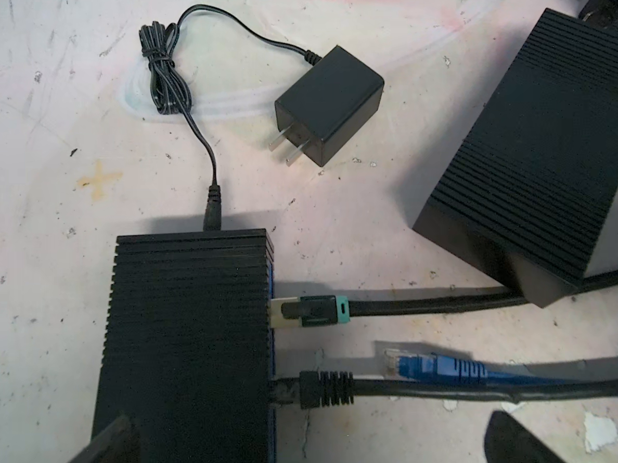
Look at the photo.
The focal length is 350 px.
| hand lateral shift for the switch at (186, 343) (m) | left 0.047 |
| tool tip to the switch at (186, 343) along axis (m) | 0.044 |
